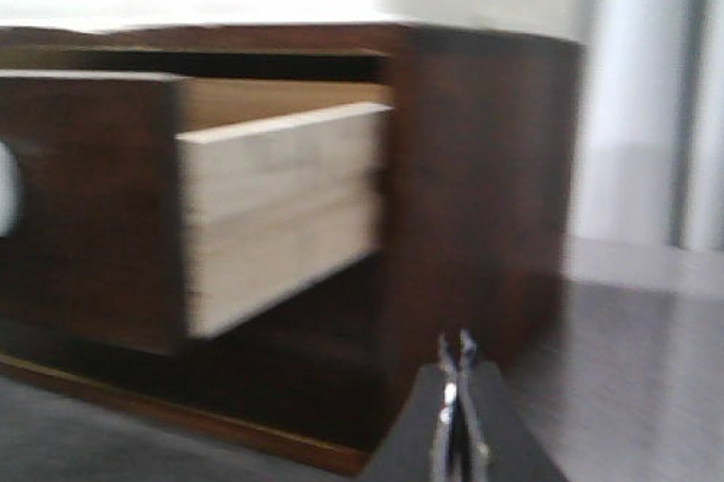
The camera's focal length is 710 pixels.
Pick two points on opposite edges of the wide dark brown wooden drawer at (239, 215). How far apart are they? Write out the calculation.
Actual span: about 12.4 cm
Endpoints: (19, 207), (375, 220)
Apparent span = sqrt((375 - 19)^2 + (220 - 207)^2) = 356 px
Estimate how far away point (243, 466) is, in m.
0.34
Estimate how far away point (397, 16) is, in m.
0.29
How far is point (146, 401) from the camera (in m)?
0.38
